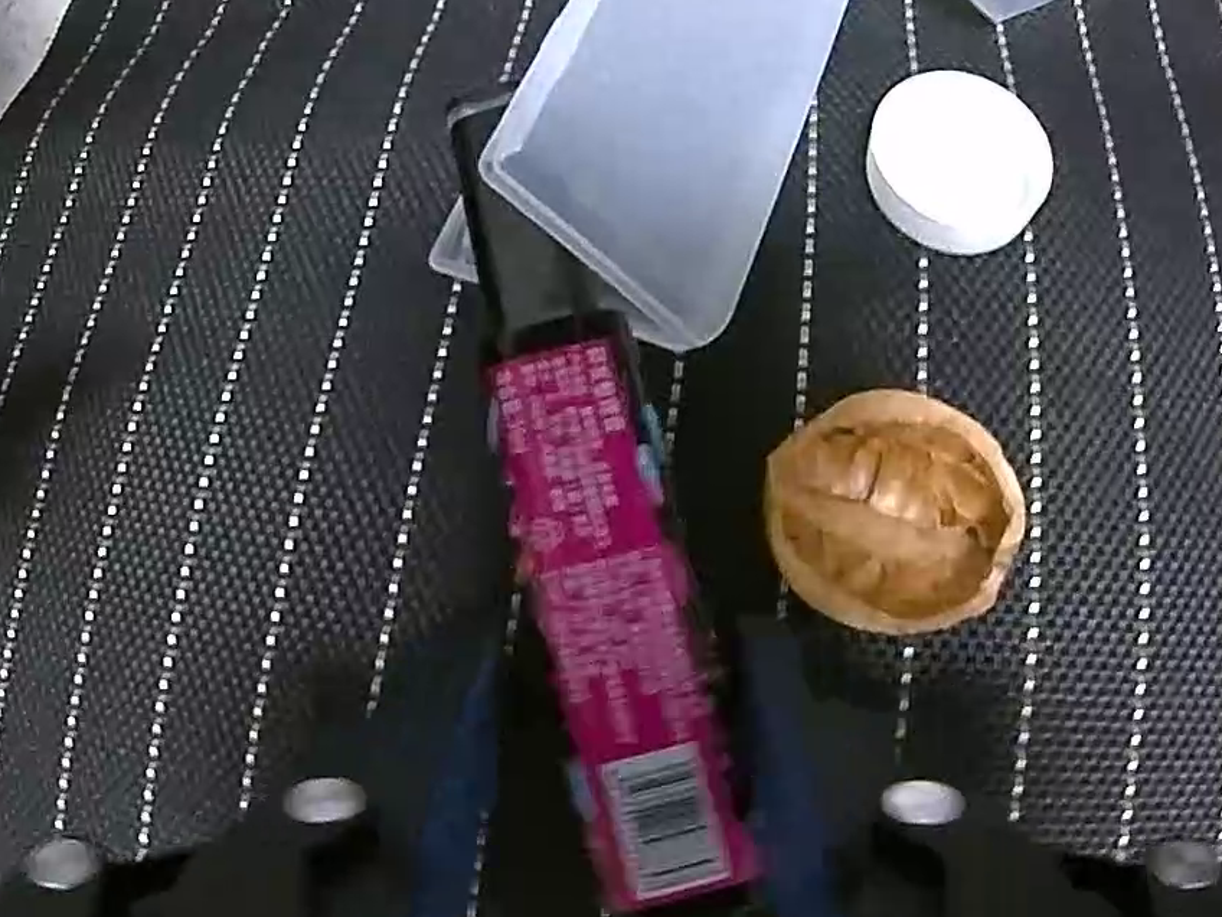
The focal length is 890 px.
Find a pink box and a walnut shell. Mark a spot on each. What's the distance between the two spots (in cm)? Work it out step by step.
Pink box: pixel (617, 625), depth ≈ 10.8 cm
Walnut shell: pixel (895, 529), depth ≈ 12.1 cm
Difference across the image ≈ 4.1 cm
Depth difference = 12.1 − 10.8 = 1.3 cm
Straight-line distance = √(difference across the image² + depth difference²) = √(4.1² + 1.3²) = 4.3 cm
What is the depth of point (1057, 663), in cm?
12.3
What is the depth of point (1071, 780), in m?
0.12
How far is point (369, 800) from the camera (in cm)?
7.8
